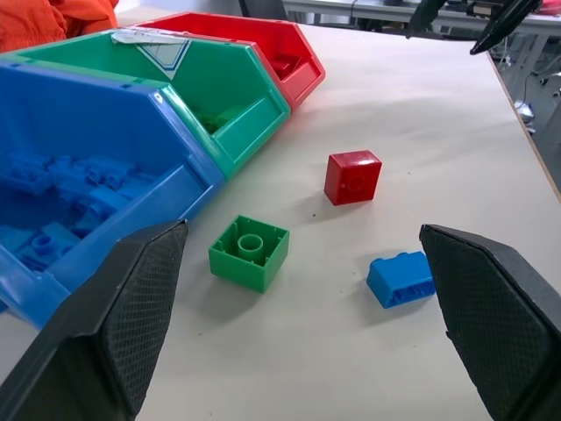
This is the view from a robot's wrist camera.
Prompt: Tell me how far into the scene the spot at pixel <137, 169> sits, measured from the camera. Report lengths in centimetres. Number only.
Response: 21.7

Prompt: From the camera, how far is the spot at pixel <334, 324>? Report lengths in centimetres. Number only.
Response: 16.9

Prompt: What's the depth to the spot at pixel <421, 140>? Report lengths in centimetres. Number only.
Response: 32.9

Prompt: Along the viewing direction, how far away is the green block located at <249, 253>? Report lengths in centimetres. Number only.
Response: 17.8

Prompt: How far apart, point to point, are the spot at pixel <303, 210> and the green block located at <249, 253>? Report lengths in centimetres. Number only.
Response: 7.3

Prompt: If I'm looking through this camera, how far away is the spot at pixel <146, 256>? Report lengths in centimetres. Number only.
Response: 7.2

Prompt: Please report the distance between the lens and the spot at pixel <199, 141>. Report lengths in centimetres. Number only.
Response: 20.2

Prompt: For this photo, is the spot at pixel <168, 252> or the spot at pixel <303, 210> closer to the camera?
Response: spot at pixel <168, 252>

